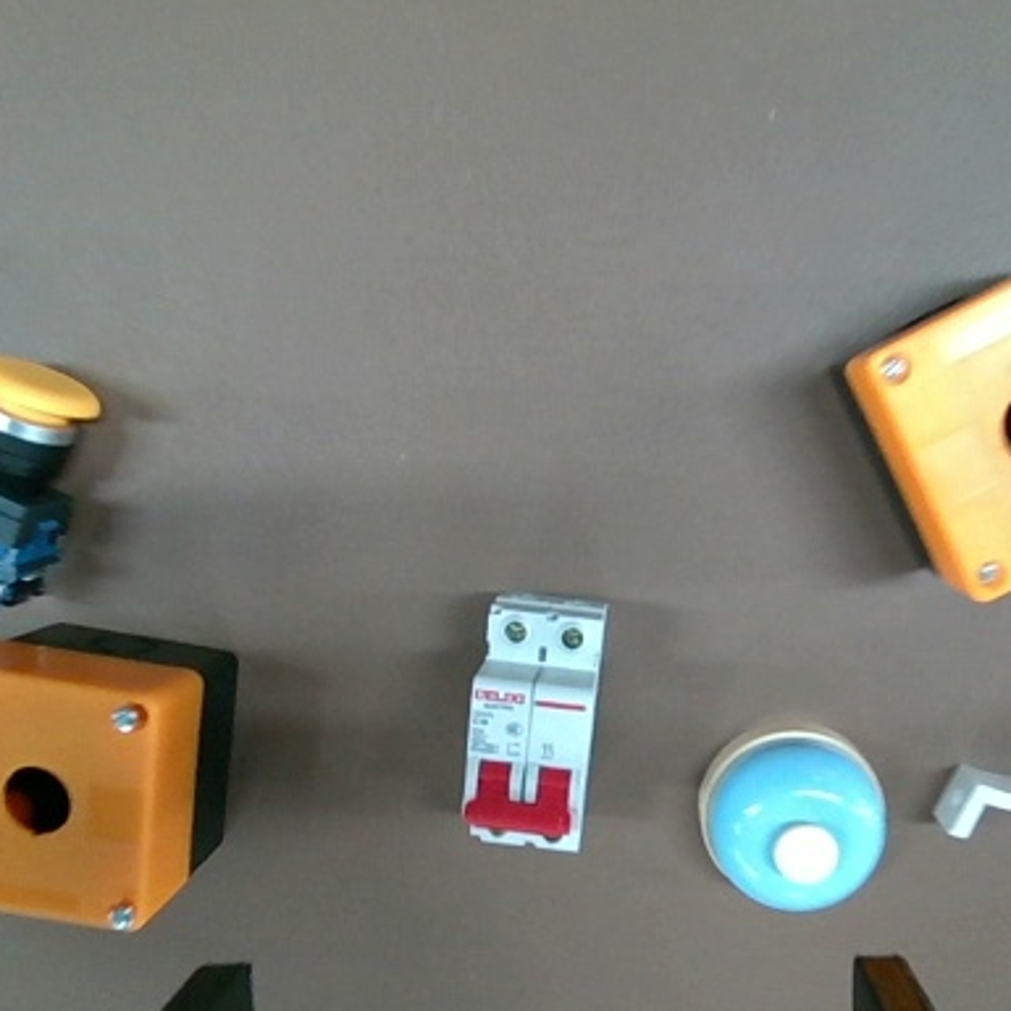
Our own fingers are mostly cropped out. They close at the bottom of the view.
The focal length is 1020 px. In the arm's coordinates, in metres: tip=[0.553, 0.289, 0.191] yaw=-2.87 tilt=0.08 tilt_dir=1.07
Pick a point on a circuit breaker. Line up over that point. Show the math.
Circuit breaker: pixel (537, 684)
Going straight down, the gripper lands at: (614, 681)
Gap right in the image ≈ -0.020 m
Gap up in the image ≈ 0.015 m
Image right, in the arm's axes = (cos(yaw), sin(yaw)) = (cos(-2.87), sin(-2.87)) = (-0.963, -0.268)
Image up, in the arm's axes = (-sin(yaw), cos(yaw)) = (0.268, -0.963)
Move = gap right × image right + gap up × image up = -0.020 × (-0.963, -0.268) + 0.015 × (0.268, -0.963) = (0.023, -0.009) m
Target = tip + move = (0.553, 0.289) + (0.023, -0.009) = (0.576, 0.280) m
Distance to move = √(0.023² + (-0.009)²) = 0.025 m
Lined up before moving (within 0.02 m)? 0.025 ≥ 0.02, so no
